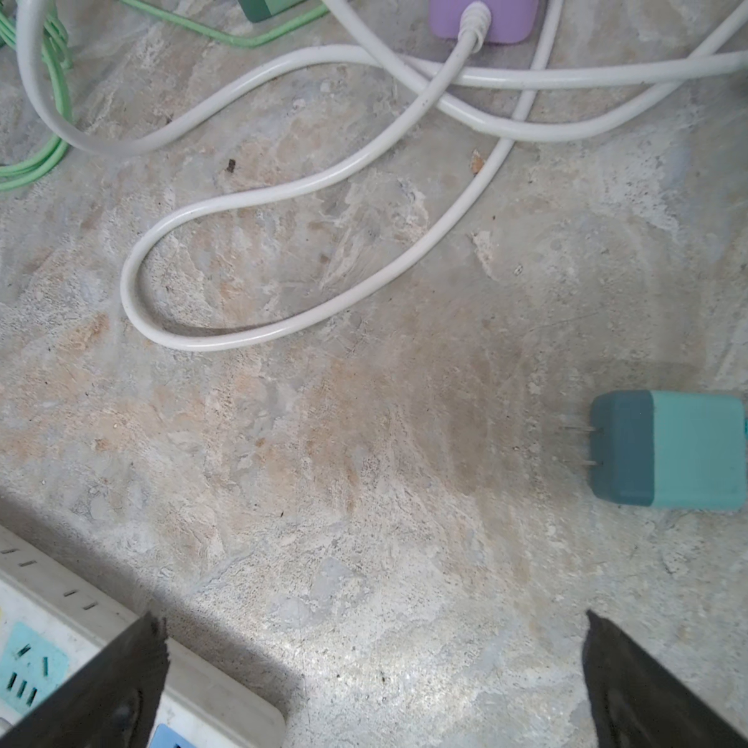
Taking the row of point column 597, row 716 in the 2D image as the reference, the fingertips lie above it.
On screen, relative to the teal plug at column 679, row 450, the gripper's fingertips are lower.
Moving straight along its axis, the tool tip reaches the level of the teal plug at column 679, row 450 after 6.8 centimetres.
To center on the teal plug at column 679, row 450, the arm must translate right.
